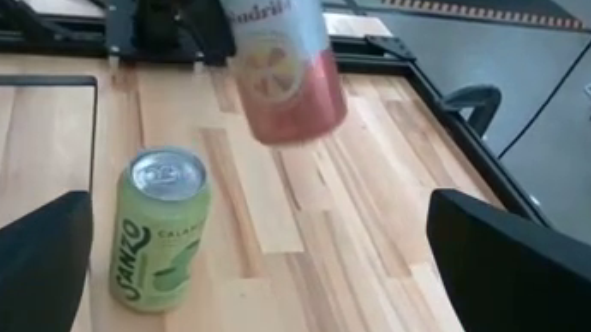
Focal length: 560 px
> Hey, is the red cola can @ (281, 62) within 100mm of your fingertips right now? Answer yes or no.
no
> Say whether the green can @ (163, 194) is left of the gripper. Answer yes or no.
yes
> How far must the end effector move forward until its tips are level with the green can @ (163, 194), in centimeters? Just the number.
22.4
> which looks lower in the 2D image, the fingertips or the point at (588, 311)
the point at (588, 311)
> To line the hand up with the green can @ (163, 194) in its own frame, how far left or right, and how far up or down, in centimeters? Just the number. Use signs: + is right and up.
-4.5, -11.9
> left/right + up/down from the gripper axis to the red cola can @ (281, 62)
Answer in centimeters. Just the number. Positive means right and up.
2.8, -3.0
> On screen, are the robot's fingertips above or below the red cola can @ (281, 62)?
below
